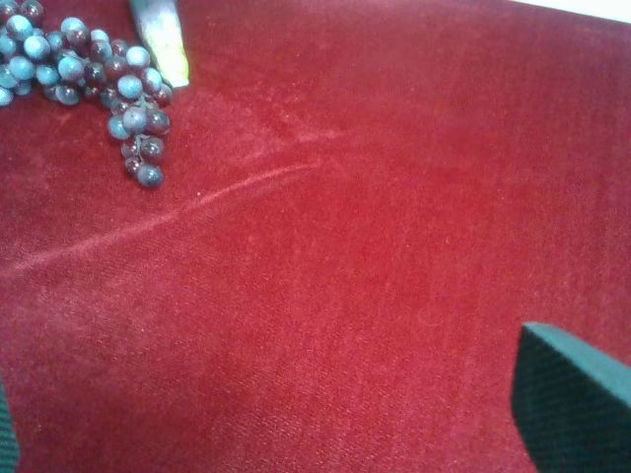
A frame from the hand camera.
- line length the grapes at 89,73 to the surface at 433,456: 395 mm.
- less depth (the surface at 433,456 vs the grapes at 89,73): The surface at 433,456.
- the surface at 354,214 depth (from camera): 464 mm.
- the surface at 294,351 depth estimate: 396 mm.
